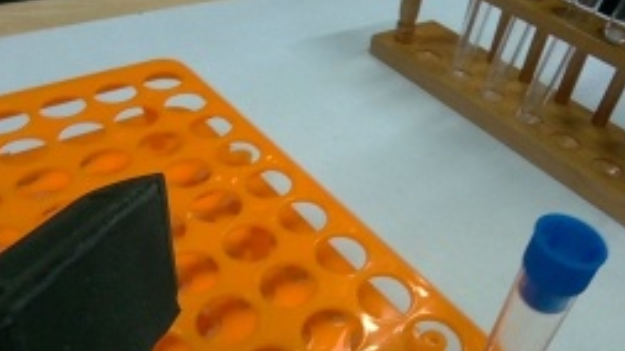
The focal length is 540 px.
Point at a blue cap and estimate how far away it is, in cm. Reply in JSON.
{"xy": [566, 253], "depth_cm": 11.8}
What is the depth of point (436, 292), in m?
0.181
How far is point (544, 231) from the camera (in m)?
0.120
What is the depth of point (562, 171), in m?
0.317
